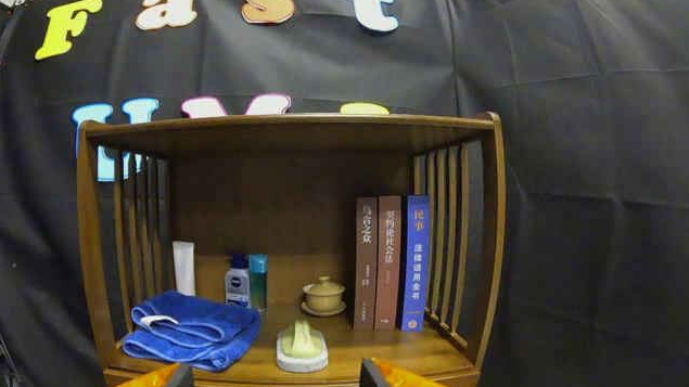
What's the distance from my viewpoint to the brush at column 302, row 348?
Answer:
0.44 metres
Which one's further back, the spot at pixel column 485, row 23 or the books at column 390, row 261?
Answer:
the spot at pixel column 485, row 23
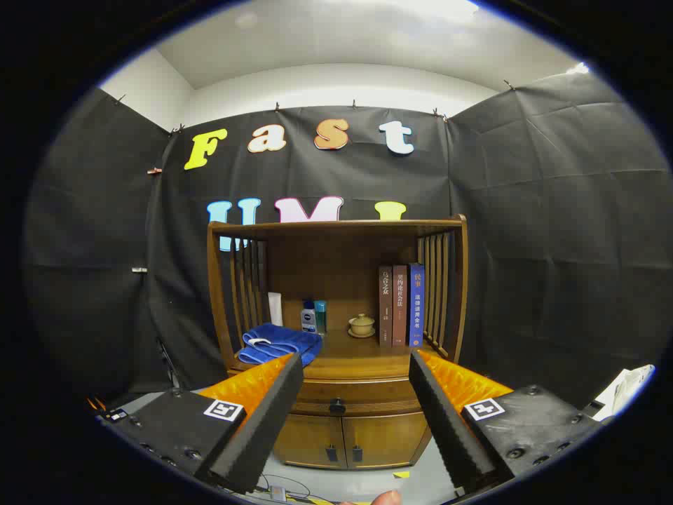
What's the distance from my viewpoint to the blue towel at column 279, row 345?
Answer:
0.52 metres
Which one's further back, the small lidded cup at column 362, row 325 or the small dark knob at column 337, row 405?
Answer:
the small lidded cup
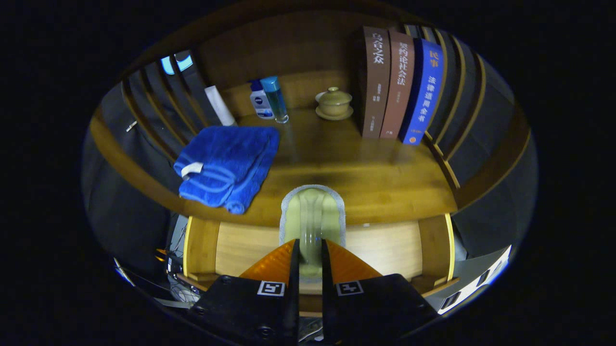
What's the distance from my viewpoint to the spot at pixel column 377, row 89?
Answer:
0.20 metres
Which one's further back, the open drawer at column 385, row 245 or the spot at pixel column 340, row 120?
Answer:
the spot at pixel column 340, row 120
